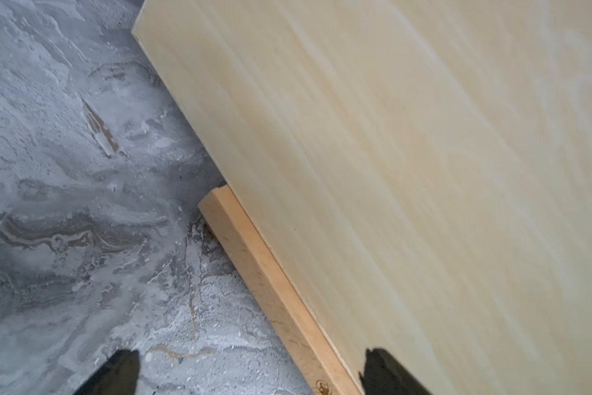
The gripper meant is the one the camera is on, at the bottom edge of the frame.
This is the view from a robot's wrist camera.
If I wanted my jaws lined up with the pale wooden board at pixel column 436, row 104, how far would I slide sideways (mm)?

78 millimetres right

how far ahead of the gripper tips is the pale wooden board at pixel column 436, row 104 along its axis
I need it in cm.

~7.0 centimetres

